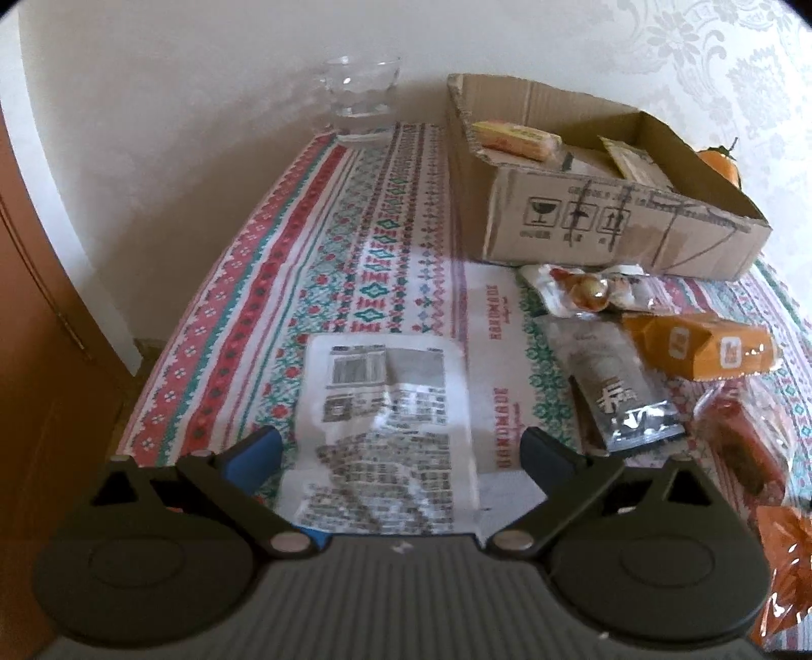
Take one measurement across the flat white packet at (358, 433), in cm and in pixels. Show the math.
True span ≈ 7.7 cm
Opposite edges: (294, 432), (471, 435)
Span in the image = √((471 − 294)² + (435 − 432)²) = 177 px
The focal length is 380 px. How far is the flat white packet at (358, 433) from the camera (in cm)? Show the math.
Distance from the camera = focal length × true span ÷ span in the image = 380 × 7.7 ÷ 177 = 16.5 cm
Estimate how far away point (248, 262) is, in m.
0.231
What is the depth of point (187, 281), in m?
0.618
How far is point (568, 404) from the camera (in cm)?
16.6
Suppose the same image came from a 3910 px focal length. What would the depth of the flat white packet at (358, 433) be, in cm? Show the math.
Distance from the camera = focal length × true span ÷ span in the image = 3910 × 7.7 ÷ 177 = 170.1 cm
